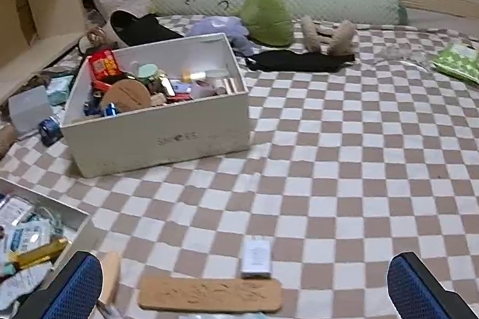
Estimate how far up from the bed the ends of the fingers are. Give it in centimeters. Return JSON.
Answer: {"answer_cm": 25.0}
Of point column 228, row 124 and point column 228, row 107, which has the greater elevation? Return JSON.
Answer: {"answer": "point column 228, row 107"}
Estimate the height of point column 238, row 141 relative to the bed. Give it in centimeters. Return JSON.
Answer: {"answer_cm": 1.6}
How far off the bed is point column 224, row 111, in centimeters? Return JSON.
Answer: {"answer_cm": 8.0}
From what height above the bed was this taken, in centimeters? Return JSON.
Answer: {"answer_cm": 36.2}
